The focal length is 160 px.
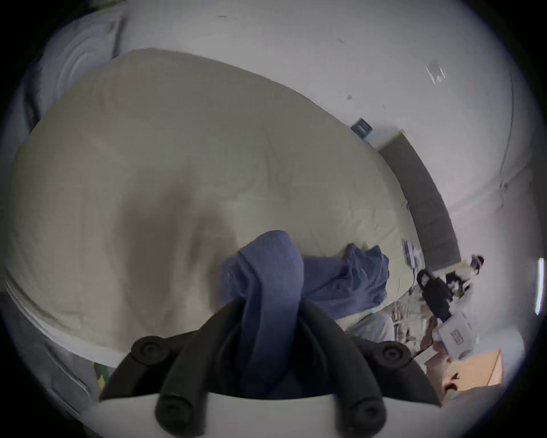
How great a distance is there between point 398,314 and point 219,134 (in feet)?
7.073

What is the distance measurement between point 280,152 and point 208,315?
1.268 ft

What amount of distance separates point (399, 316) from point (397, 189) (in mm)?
1429

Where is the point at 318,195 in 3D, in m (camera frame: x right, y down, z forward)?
(0.115, -0.062, 0.405)

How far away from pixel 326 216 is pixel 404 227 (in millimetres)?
725

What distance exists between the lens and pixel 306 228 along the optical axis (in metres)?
0.340

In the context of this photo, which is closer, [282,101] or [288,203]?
[288,203]

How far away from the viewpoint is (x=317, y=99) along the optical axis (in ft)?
2.865

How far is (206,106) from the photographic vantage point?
1.103 ft

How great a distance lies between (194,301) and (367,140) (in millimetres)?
1593

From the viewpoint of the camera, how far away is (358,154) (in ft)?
2.548

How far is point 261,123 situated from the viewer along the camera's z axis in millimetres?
417

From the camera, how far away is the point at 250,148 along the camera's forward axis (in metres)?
0.348

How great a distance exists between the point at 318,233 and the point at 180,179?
29.8 centimetres

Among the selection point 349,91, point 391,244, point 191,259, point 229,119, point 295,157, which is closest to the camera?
point 191,259

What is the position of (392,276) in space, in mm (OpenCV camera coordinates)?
(460, 219, 494)

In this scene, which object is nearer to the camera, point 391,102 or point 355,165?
point 355,165

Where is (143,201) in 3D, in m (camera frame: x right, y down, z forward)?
(-0.200, -0.028, 0.194)

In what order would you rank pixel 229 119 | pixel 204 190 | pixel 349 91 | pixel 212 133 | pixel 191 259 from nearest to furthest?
pixel 191 259 < pixel 204 190 < pixel 212 133 < pixel 229 119 < pixel 349 91

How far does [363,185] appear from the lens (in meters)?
0.614

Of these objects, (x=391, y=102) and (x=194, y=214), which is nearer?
(x=194, y=214)

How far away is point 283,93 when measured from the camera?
656 millimetres

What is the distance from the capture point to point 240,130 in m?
0.357
